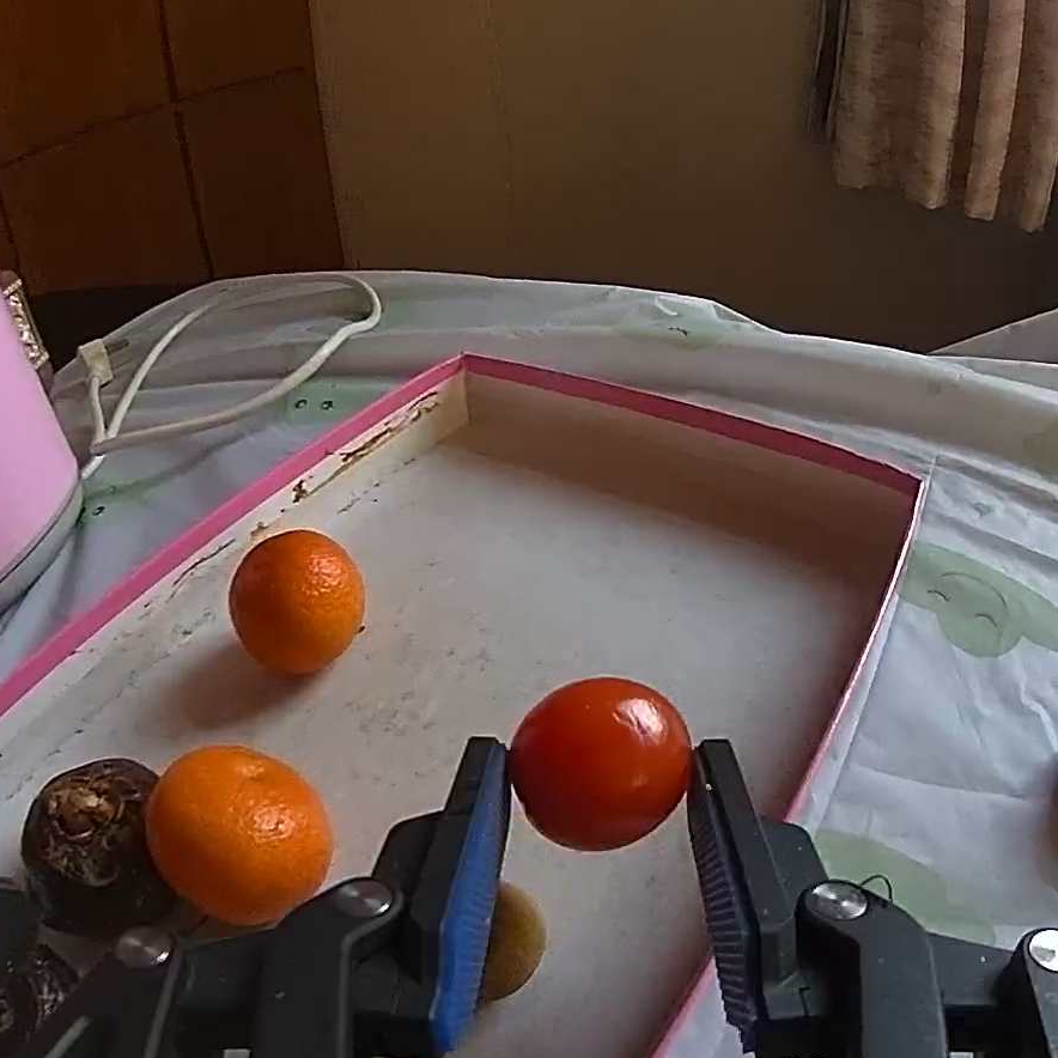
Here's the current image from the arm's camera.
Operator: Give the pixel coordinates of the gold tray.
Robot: Not in frame
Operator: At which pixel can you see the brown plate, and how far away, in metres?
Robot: Not in the image
Operator: Give the depth of the pink-rimmed tray at (674, 423) relative to the camera.
Robot: 0.251 meters
